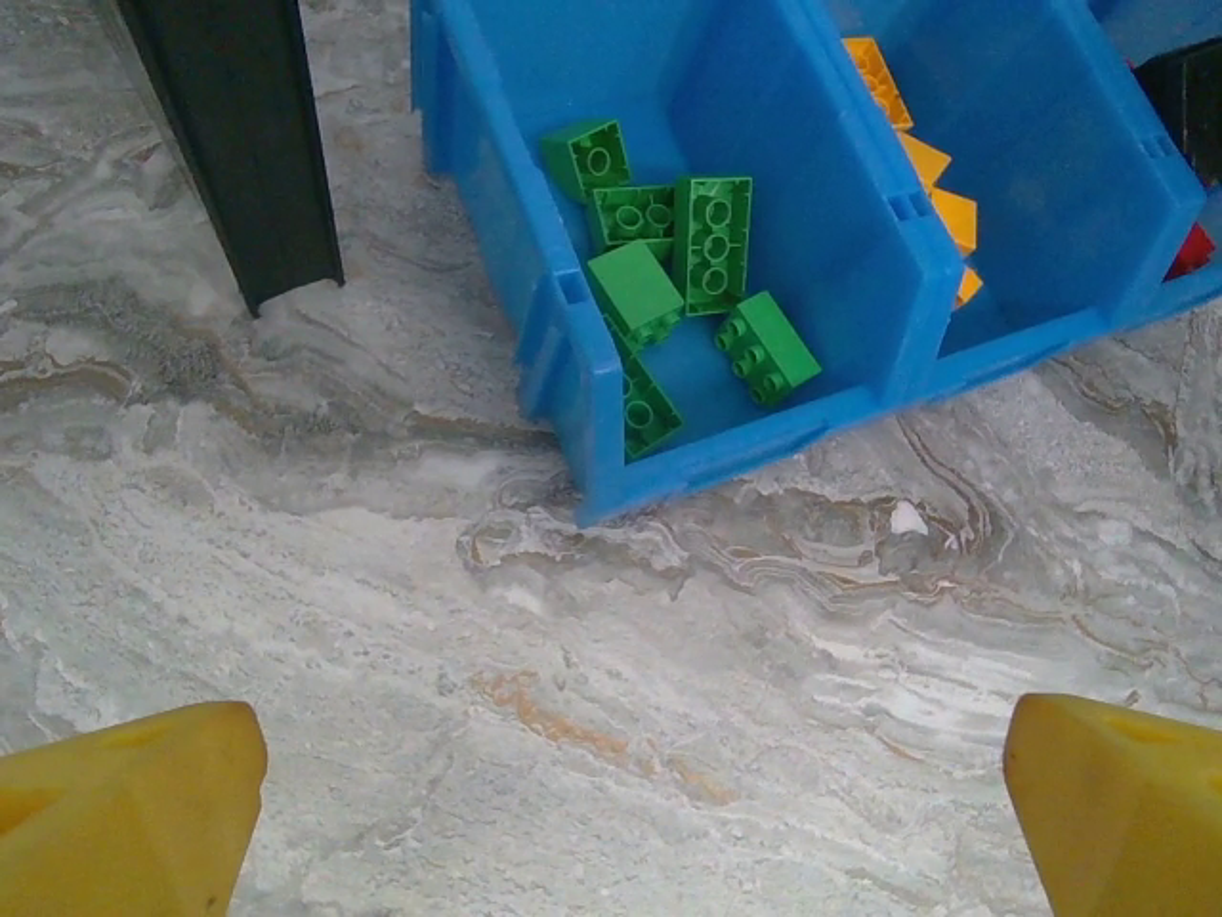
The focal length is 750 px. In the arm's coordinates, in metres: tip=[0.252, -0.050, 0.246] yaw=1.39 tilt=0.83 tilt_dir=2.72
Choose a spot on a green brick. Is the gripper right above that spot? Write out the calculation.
Green brick: at (770, 358)
Spot straight below the gripper: (488, 734)
Error right in the image ≈ 0.118 m
Error up in the image ≈ 0.167 m
Image right, in the arm's axes = (cos(yaw), sin(yaw)) = (cos(1.39), sin(1.39)) = (0.180, 0.984)
Image up, in the arm's axes = (-sin(yaw), cos(yaw)) = (-0.984, 0.180)
Move = error right × image right + error up × image up = 0.118 × (0.180, 0.984) + 0.167 × (-0.984, 0.180) = (-0.143, 0.146) m
Goal = tip + move = (0.252, -0.050) + (-0.143, 0.146) = (0.109, 0.096) m
Length of the move = √((-0.143)² + 0.146²) = 0.204 m
Lined up (within 0.02 m)? 0.204 ≥ 0.02, so no
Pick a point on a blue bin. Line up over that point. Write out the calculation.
Blue bin: at (718, 86)
Spot straight below the gripper: (488, 734)
Error right in the image ≈ 0.090 m
Error up in the image ≈ 0.306 m
Image right, in the arm's axes = (cos(yaw), sin(yaw)) = (cos(1.39), sin(1.39)) = (0.180, 0.984)
Image up, in the arm's axes = (-sin(yaw), cos(yaw)) = (-0.984, 0.180)
Move = error right × image right + error up × image up = 0.090 × (0.180, 0.984) + 0.306 × (-0.984, 0.180) = (-0.285, 0.144) m
Goal = tip + move = (0.252, -0.050) + (-0.285, 0.144) = (-0.033, 0.094) m
Length of the move = √((-0.285)² + 0.144²) = 0.319 m
Lined up to begin with (within 0.02 m)? 0.319 ≥ 0.02, so no
